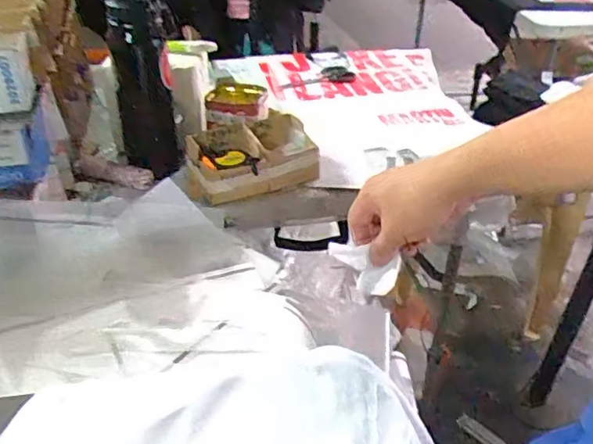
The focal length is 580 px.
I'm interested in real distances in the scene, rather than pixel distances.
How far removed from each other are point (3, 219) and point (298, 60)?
2.466 feet

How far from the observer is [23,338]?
2.104 feet

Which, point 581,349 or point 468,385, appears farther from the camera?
point 581,349

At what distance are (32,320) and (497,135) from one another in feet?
1.758

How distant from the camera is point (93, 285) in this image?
2.327 ft

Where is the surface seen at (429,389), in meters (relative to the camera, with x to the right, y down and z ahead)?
(0.317, 0.399, 1.379)

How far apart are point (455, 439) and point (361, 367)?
965 mm

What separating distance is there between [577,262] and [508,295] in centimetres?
23.4

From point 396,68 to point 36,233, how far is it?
83.2 cm

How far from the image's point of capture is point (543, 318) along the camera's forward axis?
163.7 centimetres

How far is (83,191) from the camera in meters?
0.855

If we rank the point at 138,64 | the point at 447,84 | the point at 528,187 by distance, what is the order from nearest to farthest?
the point at 528,187, the point at 138,64, the point at 447,84

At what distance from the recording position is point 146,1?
0.759 meters

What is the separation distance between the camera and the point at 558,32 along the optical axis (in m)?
1.589

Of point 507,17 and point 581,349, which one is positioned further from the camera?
point 507,17

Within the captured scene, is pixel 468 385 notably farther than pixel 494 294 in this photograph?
No

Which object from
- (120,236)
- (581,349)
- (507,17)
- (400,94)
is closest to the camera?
(120,236)

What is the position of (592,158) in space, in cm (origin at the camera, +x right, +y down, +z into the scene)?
(21.8, -4.7, 42.7)

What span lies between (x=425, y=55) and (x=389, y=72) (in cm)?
14.5

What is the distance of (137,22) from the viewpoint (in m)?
0.767

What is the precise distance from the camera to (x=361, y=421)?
435 mm

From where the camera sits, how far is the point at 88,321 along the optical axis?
66.6 cm

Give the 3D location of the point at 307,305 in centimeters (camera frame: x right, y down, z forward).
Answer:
(2.0, 15.4, 107.5)
